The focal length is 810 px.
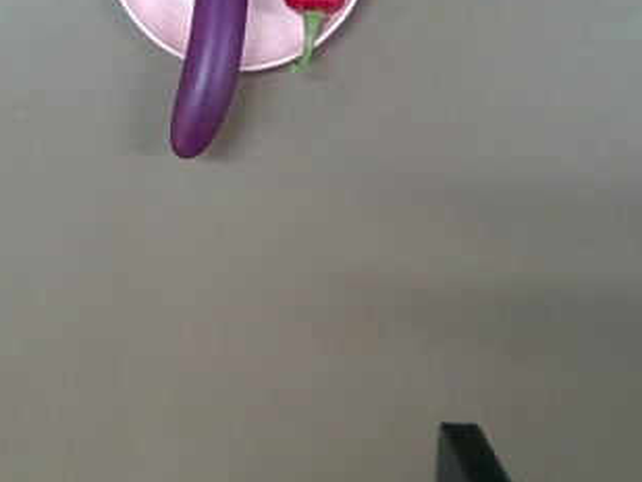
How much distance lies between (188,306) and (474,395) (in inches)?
9.61

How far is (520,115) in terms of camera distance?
63.0 centimetres

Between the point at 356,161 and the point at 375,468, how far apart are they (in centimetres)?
25.8

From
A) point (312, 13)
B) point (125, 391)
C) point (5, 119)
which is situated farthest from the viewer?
point (125, 391)

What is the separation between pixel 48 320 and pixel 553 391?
1.360 feet

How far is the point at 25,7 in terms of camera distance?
590 mm

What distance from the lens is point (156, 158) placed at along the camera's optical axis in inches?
24.53

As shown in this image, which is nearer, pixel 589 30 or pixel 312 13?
pixel 312 13

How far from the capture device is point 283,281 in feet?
2.14

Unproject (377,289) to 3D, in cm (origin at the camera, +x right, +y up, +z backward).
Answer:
(4.3, -3.8, -65.7)

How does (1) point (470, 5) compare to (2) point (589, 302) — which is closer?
(1) point (470, 5)

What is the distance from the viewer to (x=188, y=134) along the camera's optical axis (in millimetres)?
557

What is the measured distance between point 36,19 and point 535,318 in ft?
1.51

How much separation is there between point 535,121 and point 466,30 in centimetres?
8.9

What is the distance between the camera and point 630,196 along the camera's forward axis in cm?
65.0

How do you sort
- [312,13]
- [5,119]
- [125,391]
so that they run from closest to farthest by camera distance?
[312,13] < [5,119] < [125,391]

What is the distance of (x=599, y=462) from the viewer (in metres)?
0.70

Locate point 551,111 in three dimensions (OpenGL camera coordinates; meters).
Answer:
(0.177, 0.101, -0.631)

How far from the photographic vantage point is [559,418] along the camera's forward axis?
2.264ft

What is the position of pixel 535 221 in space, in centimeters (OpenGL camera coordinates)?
(16.7, 1.7, -65.0)

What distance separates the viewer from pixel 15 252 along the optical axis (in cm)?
63.4

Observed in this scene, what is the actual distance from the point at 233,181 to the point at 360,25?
0.15 meters

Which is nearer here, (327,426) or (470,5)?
(470,5)
